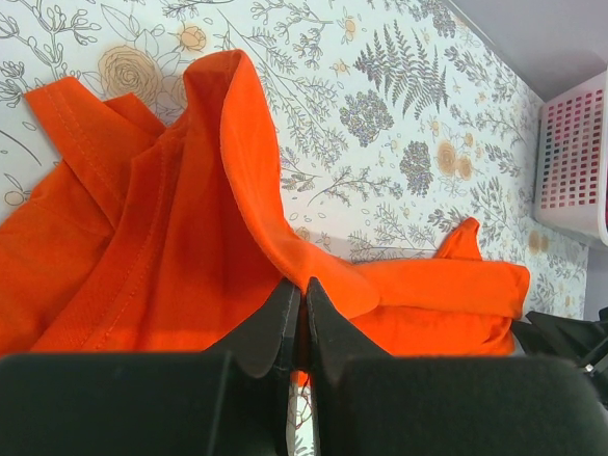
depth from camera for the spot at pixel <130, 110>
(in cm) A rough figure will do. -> Somewhere near 24 cm.
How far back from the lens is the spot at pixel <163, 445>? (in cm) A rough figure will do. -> Around 3 cm.
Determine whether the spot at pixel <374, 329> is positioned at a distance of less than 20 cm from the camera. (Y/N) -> N
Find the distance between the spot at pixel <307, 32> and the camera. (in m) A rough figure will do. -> Roughly 0.35 m.
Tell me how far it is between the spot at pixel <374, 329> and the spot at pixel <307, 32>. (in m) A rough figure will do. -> About 0.27 m apart.
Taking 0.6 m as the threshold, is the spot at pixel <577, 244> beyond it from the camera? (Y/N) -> Y
